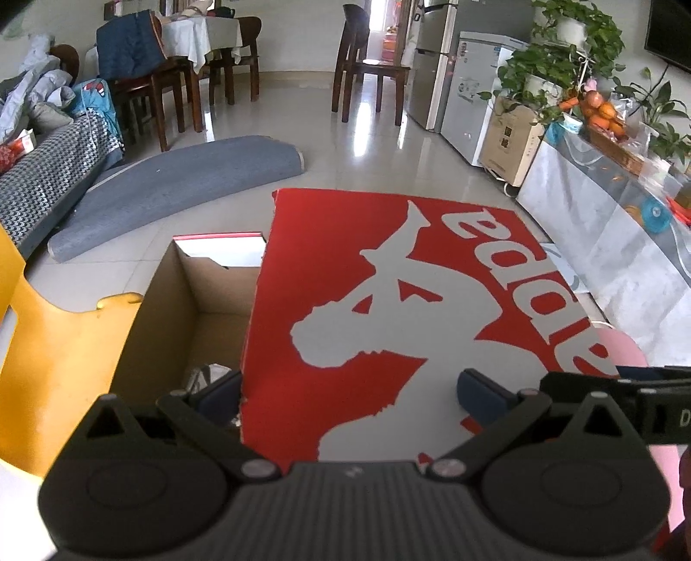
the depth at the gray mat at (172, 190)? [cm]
92
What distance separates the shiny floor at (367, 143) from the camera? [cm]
156
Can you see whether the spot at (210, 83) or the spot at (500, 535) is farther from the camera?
spot at (210, 83)
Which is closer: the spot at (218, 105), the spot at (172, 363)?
spot at (172, 363)
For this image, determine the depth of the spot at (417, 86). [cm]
196
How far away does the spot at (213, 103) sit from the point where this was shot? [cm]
209
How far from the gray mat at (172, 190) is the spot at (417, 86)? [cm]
190
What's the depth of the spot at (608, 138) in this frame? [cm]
73
